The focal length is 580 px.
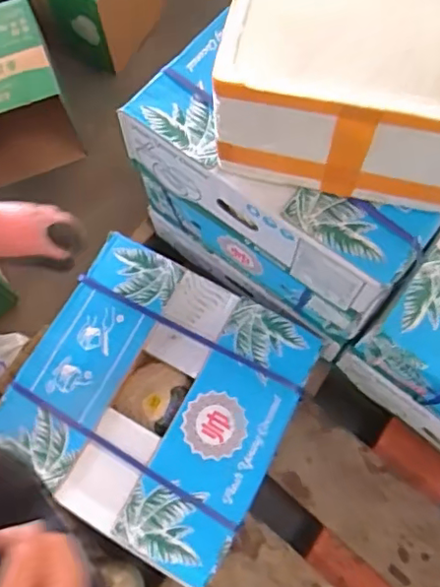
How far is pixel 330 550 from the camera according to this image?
113.0 centimetres

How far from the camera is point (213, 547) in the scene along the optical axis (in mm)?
950

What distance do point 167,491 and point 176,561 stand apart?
9.8 centimetres

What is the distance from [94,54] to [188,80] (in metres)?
0.743

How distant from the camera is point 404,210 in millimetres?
759

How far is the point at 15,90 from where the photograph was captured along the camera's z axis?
1.176 metres

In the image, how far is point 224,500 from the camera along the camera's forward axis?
0.971 m

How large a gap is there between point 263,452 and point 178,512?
162mm

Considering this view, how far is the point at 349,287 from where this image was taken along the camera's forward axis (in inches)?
30.97

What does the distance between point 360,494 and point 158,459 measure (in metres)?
0.392

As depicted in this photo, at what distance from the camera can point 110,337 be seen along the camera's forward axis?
1039mm

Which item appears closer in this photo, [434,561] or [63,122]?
[434,561]

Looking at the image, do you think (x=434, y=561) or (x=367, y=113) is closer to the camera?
(x=367, y=113)

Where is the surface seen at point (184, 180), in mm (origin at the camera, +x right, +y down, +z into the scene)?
(-53, -171, 863)

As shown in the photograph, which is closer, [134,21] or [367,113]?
[367,113]

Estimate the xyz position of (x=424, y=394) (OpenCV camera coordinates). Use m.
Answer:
(0.314, 0.151, 0.927)

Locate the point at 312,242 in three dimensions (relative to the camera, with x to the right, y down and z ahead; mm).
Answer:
(120, -67, 755)

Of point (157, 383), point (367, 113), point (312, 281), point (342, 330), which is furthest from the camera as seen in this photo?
point (157, 383)

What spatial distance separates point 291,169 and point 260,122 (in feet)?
0.333

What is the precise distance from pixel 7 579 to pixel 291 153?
506mm

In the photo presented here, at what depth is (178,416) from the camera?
3.291 feet

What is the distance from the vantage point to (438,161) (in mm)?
646

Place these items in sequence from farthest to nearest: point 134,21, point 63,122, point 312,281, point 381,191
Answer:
point 134,21 > point 63,122 > point 312,281 > point 381,191
